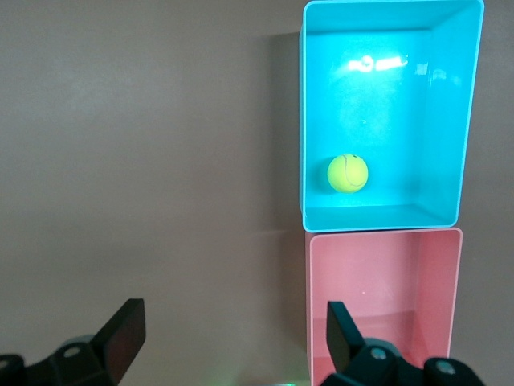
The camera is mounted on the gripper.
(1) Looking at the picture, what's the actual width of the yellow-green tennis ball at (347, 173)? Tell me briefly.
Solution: Just about 6.4 cm.
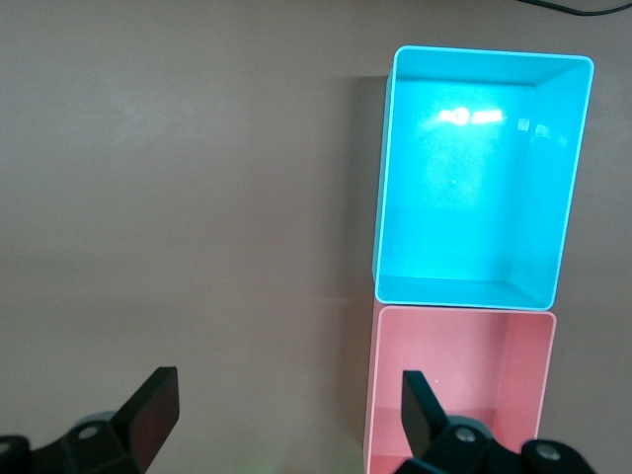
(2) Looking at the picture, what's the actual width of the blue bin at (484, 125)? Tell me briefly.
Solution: Just about 24.3 cm.
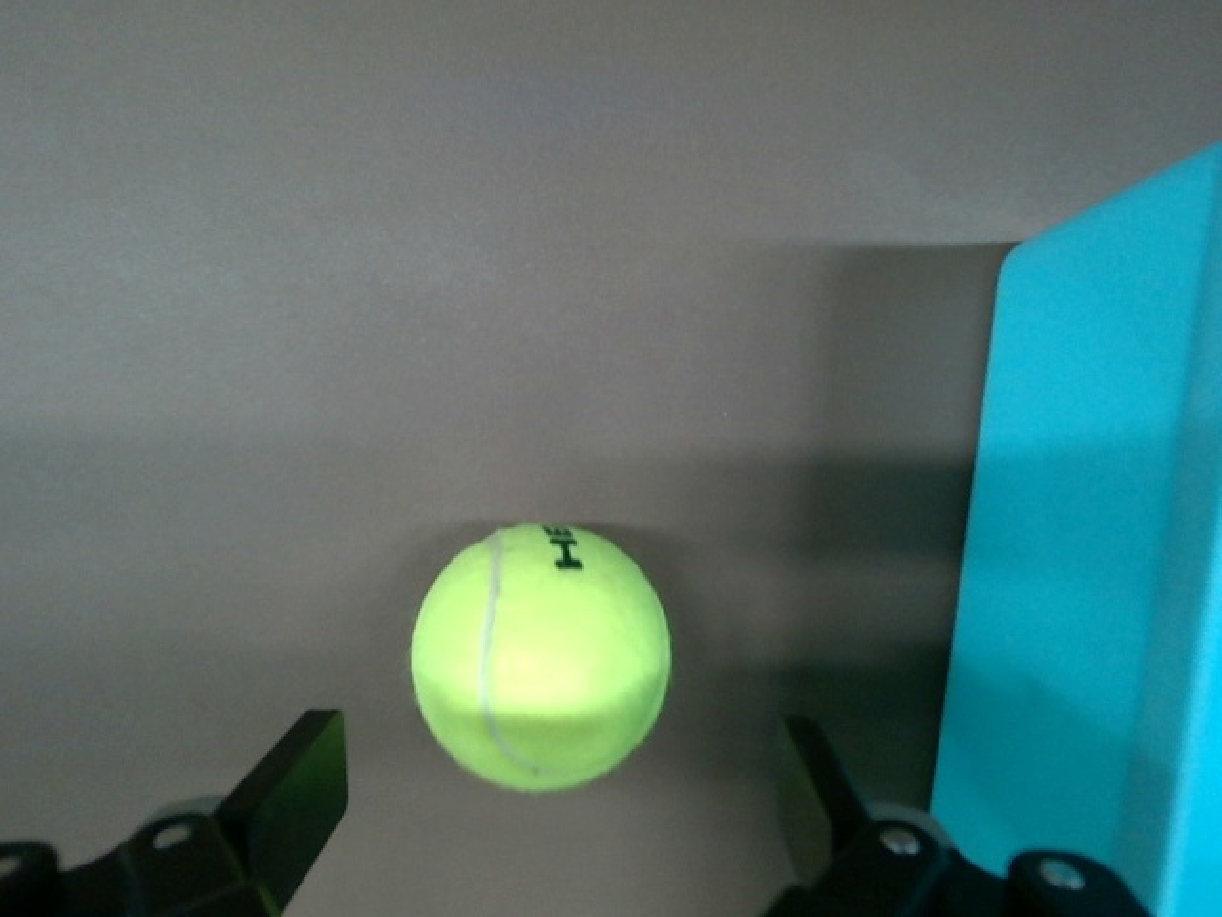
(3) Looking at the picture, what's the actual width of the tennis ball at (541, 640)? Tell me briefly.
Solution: Just about 6.0 cm.
